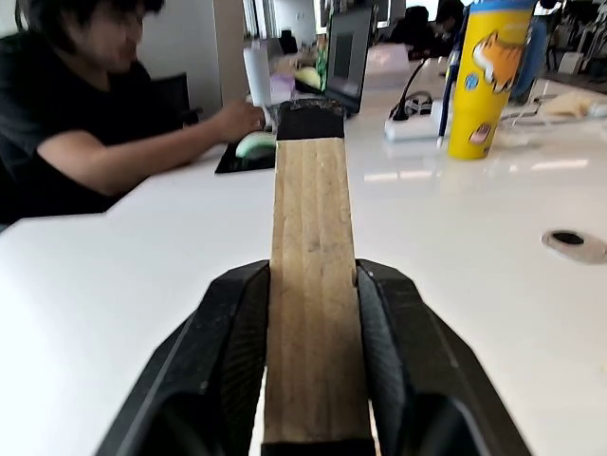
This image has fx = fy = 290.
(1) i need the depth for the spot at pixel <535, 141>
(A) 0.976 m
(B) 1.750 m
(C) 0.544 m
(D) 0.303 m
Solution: C
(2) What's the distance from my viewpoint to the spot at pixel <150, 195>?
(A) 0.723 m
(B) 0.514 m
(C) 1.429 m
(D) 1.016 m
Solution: B
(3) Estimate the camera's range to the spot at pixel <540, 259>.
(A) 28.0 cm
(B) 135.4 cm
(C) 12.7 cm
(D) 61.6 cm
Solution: A
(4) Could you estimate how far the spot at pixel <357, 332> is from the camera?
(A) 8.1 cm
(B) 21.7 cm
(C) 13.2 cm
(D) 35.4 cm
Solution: A
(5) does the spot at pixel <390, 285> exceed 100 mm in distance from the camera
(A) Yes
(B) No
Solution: B
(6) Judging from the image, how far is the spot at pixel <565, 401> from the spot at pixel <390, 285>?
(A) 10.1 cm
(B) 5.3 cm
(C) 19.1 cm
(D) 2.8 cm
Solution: C
